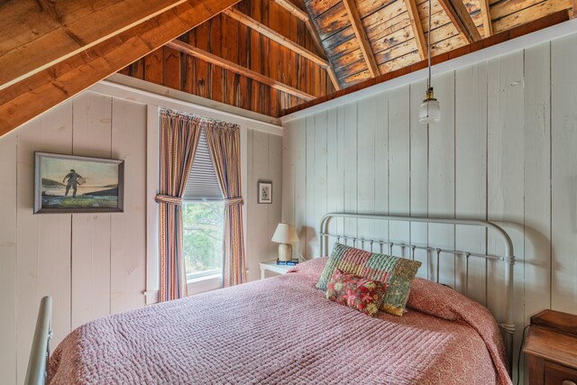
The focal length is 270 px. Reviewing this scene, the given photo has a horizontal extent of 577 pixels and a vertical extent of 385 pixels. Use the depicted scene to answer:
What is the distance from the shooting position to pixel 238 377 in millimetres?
1064

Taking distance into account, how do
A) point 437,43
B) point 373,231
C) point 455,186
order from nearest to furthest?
point 455,186
point 373,231
point 437,43

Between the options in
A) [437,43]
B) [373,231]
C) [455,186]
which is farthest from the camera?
[437,43]

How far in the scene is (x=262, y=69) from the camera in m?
3.21

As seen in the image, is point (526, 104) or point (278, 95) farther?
point (278, 95)

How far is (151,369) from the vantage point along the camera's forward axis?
43.9 inches

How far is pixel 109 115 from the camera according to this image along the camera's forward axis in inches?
86.5

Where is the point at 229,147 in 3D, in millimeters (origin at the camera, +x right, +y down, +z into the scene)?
(-637, -487, 2922)

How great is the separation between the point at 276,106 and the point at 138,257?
231 centimetres

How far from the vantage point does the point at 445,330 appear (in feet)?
4.91

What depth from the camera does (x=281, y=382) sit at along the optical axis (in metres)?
1.03

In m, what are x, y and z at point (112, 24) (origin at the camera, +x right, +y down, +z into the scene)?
(-0.49, -0.47, 0.76)

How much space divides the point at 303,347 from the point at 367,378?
12.8 inches

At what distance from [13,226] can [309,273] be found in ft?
7.04

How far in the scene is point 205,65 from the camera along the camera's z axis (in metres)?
2.81

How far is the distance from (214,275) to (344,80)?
311 cm

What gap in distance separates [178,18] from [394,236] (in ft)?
7.33

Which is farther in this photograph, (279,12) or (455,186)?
(279,12)

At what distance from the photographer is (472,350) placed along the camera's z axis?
138cm

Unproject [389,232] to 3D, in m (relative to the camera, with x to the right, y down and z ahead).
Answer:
(0.89, 0.35, 2.37)

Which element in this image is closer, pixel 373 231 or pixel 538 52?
pixel 538 52

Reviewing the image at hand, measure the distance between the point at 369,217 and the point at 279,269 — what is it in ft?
3.63

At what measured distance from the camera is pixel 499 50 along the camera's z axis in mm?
1854
